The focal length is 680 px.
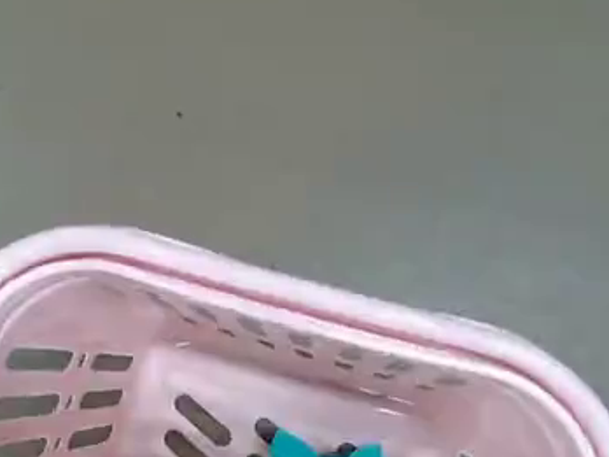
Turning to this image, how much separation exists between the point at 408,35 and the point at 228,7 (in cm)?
9.4

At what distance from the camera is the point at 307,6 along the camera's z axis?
362 millimetres

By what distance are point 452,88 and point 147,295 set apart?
20.5 cm

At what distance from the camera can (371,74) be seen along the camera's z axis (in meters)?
0.353

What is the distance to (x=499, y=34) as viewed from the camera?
0.354 meters

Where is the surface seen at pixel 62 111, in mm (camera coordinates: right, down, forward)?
(-126, -61, 356)

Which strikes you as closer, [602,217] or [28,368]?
[28,368]

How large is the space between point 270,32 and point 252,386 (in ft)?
0.591

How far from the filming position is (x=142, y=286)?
0.627 ft

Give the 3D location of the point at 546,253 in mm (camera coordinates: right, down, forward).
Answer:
(117, 12, 331)

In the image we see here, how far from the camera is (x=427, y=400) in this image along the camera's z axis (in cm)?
30.1

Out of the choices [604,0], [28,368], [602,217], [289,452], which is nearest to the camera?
[28,368]

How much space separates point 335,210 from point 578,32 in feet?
0.494

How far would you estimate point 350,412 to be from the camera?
318mm

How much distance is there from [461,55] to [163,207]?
168mm

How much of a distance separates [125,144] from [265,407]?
0.497 ft

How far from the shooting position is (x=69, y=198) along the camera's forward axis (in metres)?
0.347

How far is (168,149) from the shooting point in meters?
0.350

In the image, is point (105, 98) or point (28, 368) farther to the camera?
point (105, 98)

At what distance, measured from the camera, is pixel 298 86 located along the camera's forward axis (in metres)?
0.353

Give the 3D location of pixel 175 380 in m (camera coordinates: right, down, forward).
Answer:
(-0.063, 0.074, 0.324)

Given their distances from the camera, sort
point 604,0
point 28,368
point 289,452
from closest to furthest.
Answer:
point 28,368, point 289,452, point 604,0

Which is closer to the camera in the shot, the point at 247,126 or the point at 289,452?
the point at 289,452
